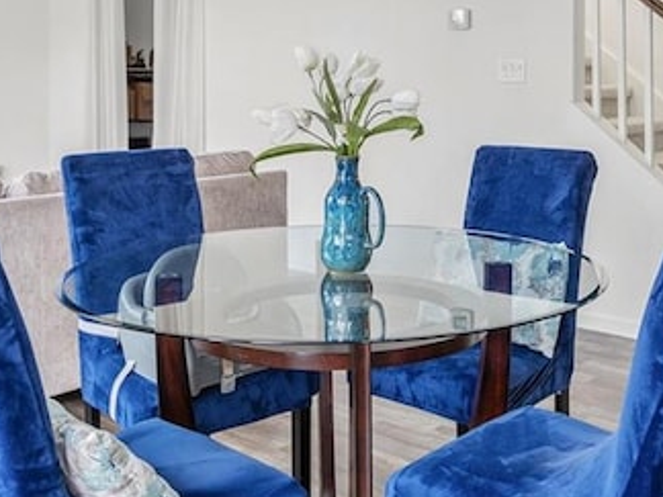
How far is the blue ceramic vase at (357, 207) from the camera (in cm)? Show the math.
Endpoints: (357, 156), (347, 273)
True span ≈ 26.6 cm
Span in the image = sqrt((357 - 347)^2 + (273 - 156)^2) = 117 px
Focal length ≈ 900 px
Distance from the camera = focal length * true span / span in the image = 900 * 26.6 / 117 = 204.6 cm
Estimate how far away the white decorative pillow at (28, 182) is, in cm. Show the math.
Endpoints: (3, 185), (60, 181)
True span ≈ 19.1 cm
Span in the image = sqrt((60 - 3)^2 + (185 - 181)^2) = 57 px
Distance from the camera = focal length * true span / span in the image = 900 * 19.1 / 57 = 301.6 cm
